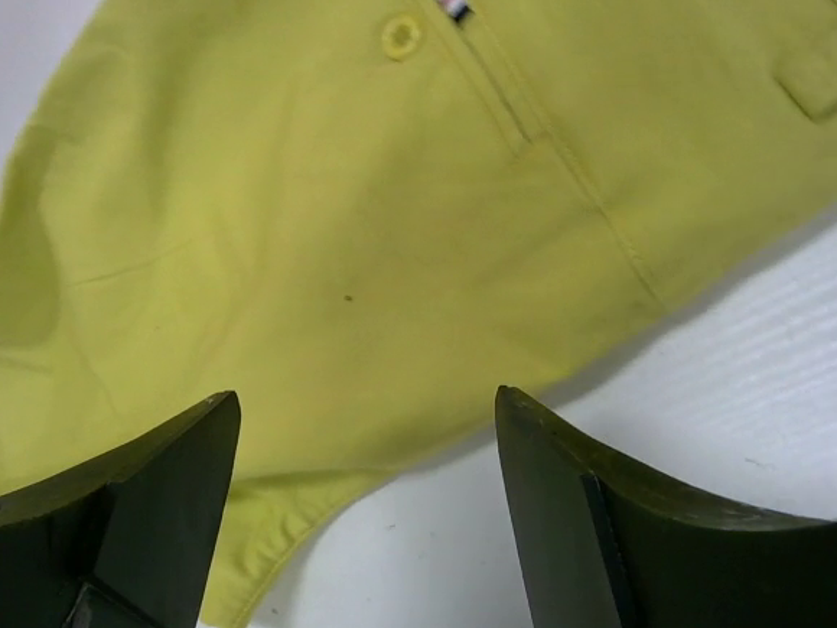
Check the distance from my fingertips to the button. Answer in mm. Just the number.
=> 134
